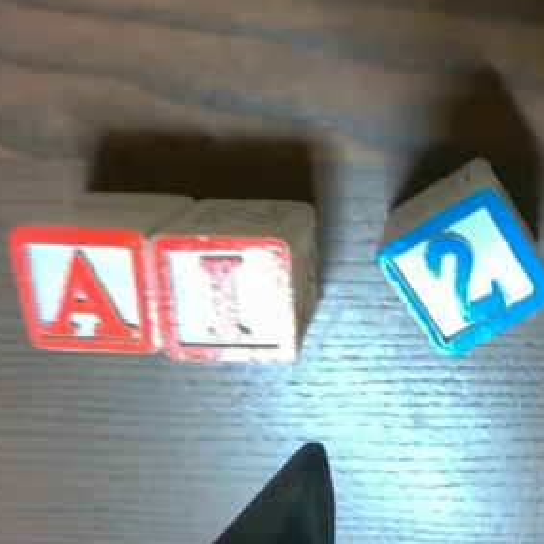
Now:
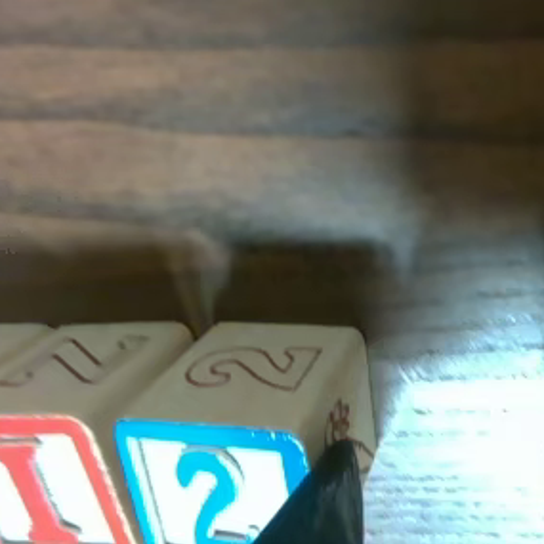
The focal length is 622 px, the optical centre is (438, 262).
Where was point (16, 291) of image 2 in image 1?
[171, 167]
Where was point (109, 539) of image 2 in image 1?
[274, 341]
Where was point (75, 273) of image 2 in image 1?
[229, 158]
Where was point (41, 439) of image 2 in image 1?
[244, 257]
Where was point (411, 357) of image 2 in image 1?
hidden
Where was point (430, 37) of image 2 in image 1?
[534, 22]
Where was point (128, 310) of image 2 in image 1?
[266, 190]
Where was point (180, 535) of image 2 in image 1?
moved
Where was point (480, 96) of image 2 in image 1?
out of view
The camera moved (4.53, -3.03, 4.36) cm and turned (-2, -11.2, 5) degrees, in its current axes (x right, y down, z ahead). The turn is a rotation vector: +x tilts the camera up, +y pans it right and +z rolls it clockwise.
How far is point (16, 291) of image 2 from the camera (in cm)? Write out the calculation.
Same point in image 1: (171, 167)
Lens distortion: too large to triangulate
Estimated depth ~ 12.1 cm
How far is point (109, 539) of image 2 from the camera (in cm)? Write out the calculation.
Same point in image 1: (274, 341)
Lens distortion: small
Without the rotation = (274, 341) rotated by (2, 11.2, -5) degrees = (406, 325)
Parallax in x = 406 - 109 = 297 px
Pixels from centre = 406 - 438 = -32 px
Depth = (focal length * move right - pixels from centre * move ahead) / parallax = (622 * 4.53 - (-32) * 4.36) / 297 = (2817.66 - (-139.52)) / 297 = 2957.18 / 297 = 10.0 cm
